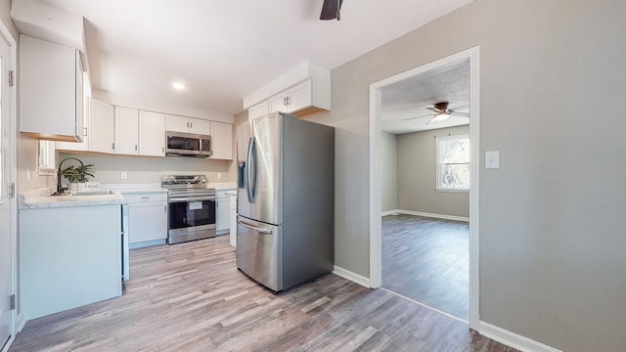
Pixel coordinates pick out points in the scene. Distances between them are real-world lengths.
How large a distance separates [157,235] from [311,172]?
2970mm

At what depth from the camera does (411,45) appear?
2176mm

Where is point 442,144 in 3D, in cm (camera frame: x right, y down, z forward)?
(347, -85, 645)

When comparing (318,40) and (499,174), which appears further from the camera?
(318,40)

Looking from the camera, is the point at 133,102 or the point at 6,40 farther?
the point at 133,102

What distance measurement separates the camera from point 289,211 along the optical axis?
7.88ft

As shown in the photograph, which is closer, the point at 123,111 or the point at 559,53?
the point at 559,53

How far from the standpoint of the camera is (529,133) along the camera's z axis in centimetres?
156

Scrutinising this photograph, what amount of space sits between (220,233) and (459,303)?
3.85m

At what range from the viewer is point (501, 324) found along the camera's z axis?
1.67 m

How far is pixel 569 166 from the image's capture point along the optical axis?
1.43 meters

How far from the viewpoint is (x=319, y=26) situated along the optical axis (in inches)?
82.5

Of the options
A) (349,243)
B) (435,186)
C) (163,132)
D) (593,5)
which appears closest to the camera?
(593,5)

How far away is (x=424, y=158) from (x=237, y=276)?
588 cm

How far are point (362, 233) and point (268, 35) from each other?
2.16 metres

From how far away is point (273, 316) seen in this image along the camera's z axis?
197 centimetres

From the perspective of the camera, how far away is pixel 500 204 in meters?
1.68

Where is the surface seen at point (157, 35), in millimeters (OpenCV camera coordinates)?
(-1410, -1276, 2191)

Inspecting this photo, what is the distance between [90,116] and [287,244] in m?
3.52

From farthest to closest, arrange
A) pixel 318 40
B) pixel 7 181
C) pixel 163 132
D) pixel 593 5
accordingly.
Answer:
1. pixel 163 132
2. pixel 318 40
3. pixel 7 181
4. pixel 593 5

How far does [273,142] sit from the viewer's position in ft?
7.77

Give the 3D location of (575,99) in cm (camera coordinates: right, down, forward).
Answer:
(154, -45, 141)

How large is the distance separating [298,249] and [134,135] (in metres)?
3.46
